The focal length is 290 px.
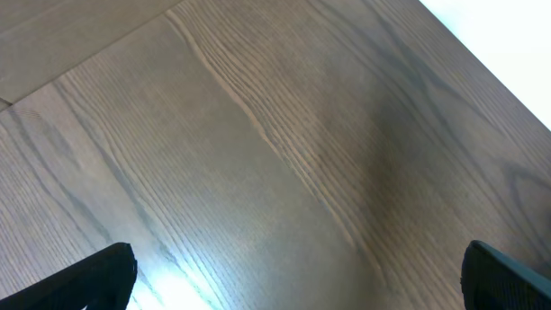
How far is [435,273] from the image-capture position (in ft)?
1.292

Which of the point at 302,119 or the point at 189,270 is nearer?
the point at 189,270

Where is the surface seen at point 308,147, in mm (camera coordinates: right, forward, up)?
(47, 422, 10)

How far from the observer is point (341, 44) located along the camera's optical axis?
466mm

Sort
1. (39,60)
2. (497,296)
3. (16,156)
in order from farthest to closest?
(39,60)
(16,156)
(497,296)

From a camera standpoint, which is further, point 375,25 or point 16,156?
point 375,25

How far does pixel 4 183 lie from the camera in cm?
38.1

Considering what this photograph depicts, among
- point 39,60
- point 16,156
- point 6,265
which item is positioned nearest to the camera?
point 6,265

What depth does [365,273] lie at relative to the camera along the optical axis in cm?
38.8

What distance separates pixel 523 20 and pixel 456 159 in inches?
11.11

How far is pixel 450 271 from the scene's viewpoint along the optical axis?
0.395 metres

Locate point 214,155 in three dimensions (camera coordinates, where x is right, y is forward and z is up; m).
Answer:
(-0.085, 0.410, -0.001)

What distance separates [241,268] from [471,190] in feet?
1.137

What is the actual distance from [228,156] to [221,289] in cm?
17.5

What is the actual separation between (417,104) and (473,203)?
16.6 centimetres

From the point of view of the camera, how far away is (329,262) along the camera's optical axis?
0.387m

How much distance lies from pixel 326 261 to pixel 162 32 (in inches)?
16.30

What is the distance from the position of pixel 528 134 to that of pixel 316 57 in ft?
1.154

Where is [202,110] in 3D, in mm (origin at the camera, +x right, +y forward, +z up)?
(-107, 424, 65)

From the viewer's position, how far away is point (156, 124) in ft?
1.360

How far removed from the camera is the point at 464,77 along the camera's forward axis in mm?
468

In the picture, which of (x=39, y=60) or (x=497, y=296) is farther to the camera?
(x=39, y=60)

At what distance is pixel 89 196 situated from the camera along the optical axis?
1.263 ft
